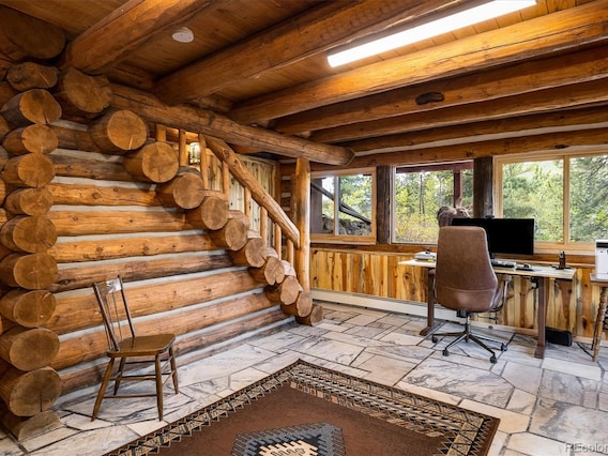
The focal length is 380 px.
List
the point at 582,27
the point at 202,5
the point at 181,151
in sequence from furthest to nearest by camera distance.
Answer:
the point at 181,151, the point at 582,27, the point at 202,5

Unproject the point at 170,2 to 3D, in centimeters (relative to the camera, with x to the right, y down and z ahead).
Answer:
(-65, -110, 183)

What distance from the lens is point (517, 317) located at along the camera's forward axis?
4.66 metres

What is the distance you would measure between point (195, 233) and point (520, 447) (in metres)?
3.00

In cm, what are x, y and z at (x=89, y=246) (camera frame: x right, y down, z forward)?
(-165, 14, 285)

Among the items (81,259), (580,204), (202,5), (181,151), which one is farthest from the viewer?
(580,204)

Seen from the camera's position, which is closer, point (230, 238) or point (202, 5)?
point (202, 5)

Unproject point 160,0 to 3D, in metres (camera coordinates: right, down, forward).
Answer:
(-0.72, -1.13, 1.86)

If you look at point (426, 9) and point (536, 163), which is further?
point (536, 163)

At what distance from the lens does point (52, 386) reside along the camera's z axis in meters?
2.43

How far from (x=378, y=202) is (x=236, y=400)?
375cm

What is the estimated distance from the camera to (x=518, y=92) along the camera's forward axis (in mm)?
3031

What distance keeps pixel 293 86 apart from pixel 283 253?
3281 millimetres

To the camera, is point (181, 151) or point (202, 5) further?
point (181, 151)

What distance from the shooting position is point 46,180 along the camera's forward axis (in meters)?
2.40

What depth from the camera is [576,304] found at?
433 centimetres

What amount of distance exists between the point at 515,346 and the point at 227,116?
13.0 ft

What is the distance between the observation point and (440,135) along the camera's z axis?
480cm

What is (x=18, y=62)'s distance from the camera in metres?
2.40

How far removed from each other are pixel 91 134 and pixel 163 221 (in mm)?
915

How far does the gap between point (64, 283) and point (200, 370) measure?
4.47 feet

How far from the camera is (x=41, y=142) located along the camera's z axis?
2390 millimetres

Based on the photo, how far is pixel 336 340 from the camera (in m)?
4.24
